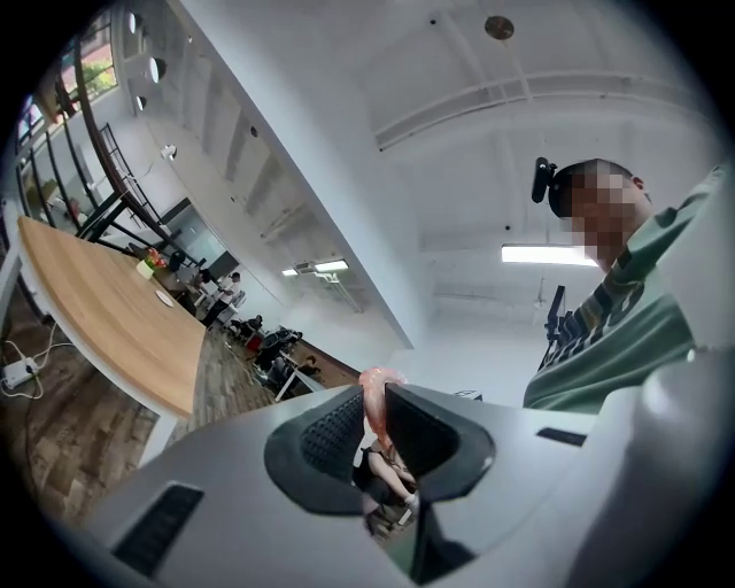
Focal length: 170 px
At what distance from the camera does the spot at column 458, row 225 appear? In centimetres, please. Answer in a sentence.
The estimated depth of the spot at column 458, row 225 from the camera is 220.0 centimetres.

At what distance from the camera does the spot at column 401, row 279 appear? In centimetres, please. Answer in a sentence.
The estimated depth of the spot at column 401, row 279 from the camera is 241.5 centimetres.

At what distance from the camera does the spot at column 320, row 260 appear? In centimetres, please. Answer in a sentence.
The estimated depth of the spot at column 320, row 260 from the camera is 497.4 centimetres.

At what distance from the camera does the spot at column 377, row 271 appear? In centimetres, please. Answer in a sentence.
The estimated depth of the spot at column 377, row 271 from the camera is 203.0 centimetres.

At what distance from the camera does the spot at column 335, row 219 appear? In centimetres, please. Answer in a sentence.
The estimated depth of the spot at column 335, row 219 from the camera is 155.8 centimetres.

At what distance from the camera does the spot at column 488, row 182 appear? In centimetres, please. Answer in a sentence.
The estimated depth of the spot at column 488, row 182 from the camera is 158.4 centimetres.

